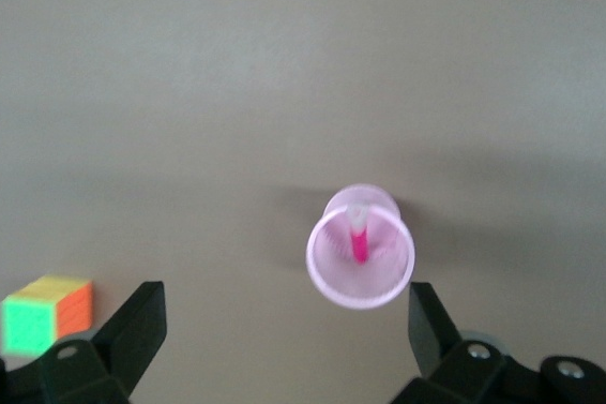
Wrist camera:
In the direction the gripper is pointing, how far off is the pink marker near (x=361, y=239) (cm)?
21.7 cm.
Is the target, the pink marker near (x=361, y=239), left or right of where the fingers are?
Right.
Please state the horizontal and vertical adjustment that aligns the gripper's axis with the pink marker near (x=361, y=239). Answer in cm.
Right: 5.4 cm; down: 3.8 cm.
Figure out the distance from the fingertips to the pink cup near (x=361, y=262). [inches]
10.8 in.
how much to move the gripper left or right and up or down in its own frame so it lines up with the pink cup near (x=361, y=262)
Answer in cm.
Right: 5.9 cm; down: 7.5 cm.
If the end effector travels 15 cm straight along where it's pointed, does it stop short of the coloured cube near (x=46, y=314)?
Yes.
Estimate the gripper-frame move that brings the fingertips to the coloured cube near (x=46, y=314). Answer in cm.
Left: 27.3 cm; down: 13.4 cm; forward: 26.0 cm.
